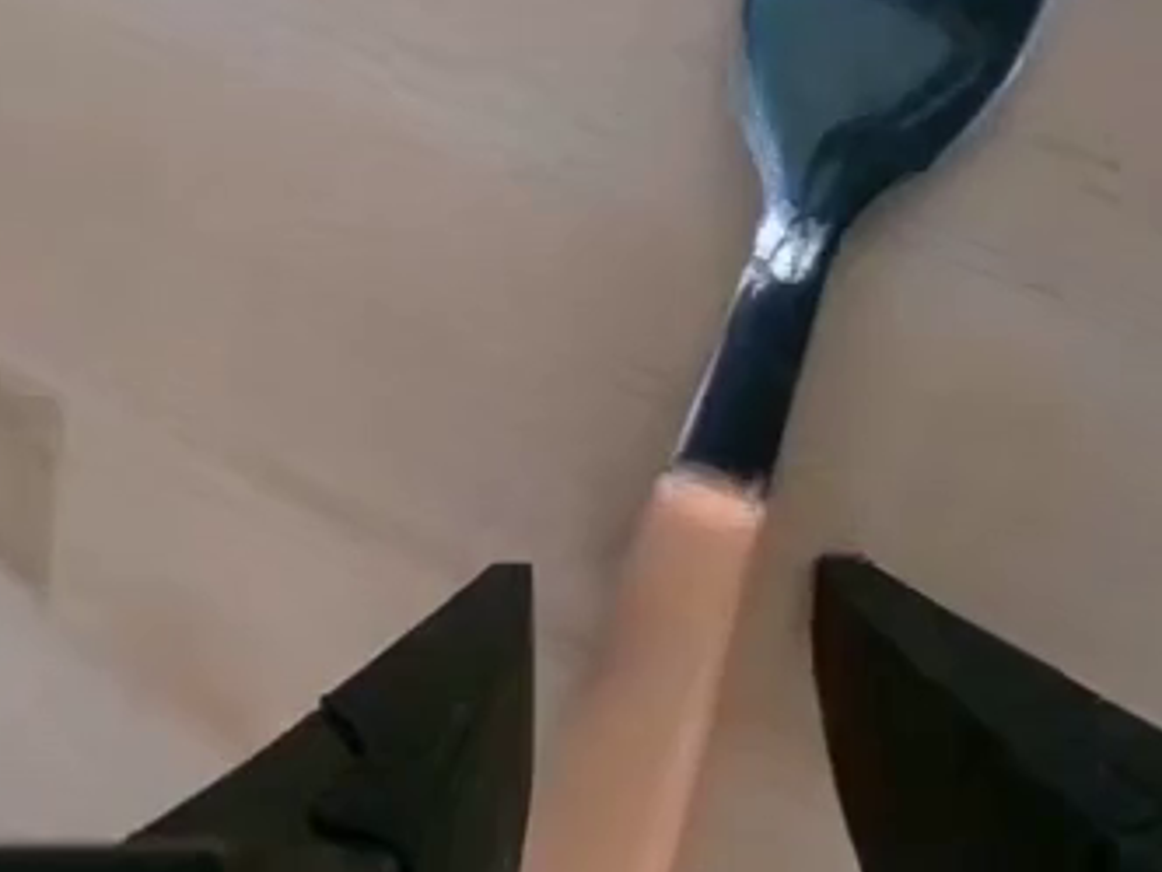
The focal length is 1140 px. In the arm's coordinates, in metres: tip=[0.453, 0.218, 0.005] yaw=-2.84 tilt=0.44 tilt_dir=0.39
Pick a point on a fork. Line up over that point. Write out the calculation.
Fork: pixel (754, 337)
Spot straight below the gripper: (704, 588)
Offset right in the image ≈ 0.003 m
Offset up in the image ≈ 0.025 m
Image right, in the arm's axes = (cos(yaw), sin(yaw)) = (cos(-2.84), sin(-2.84)) = (-0.955, -0.297)
Image up, in the arm's axes = (-sin(yaw), cos(yaw)) = (0.297, -0.955)
Move = offset right × image right + offset up × image up = 0.003 × (-0.955, -0.297) + 0.025 × (0.297, -0.955) = (0.005, -0.025) m
Target = tip + move = (0.453, 0.218) + (0.005, -0.025) = (0.458, 0.193) m
Distance to move = √(0.005² + (-0.025)²) = 0.025 m
Lined up to begin with (within 0.02 m)? 0.025 ≥ 0.02, so no
